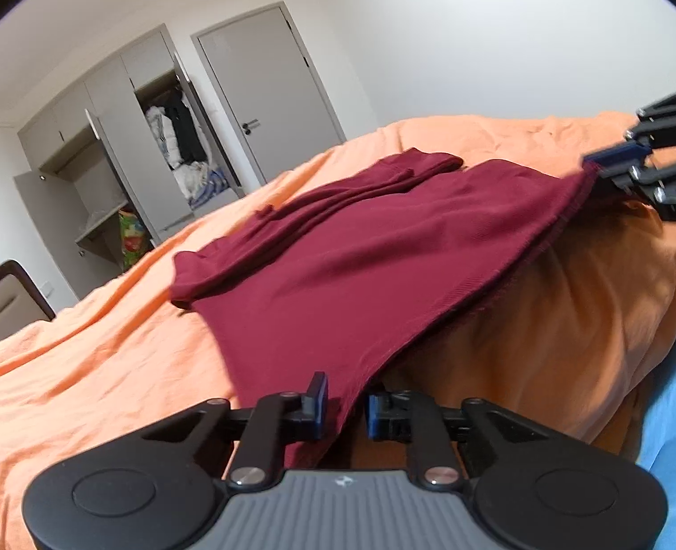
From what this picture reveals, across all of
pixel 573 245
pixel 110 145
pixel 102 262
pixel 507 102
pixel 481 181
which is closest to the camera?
pixel 573 245

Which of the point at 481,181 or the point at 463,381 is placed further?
the point at 481,181

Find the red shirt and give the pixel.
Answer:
(342, 258)

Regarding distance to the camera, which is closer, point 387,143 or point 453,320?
point 453,320

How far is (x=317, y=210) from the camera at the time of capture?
0.329m

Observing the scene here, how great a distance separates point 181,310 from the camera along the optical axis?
332 millimetres

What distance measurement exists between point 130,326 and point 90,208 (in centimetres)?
320.6

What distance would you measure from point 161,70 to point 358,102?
172.1 cm

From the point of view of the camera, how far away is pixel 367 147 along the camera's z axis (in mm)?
687

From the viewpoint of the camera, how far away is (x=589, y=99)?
91.8 cm

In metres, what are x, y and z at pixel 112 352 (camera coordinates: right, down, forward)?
(-0.270, 0.087, 0.318)

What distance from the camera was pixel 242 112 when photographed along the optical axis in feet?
7.859

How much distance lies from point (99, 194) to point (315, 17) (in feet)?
8.431

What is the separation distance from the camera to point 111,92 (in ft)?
6.214

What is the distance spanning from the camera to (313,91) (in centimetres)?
249.4

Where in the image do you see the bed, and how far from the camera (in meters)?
(98,348), 0.320 meters

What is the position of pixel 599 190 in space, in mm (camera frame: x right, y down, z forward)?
(177, -61, 167)

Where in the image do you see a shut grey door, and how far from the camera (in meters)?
(271, 89), 2.389 meters

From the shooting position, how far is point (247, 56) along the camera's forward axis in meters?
2.208

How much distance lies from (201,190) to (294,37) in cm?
152.9
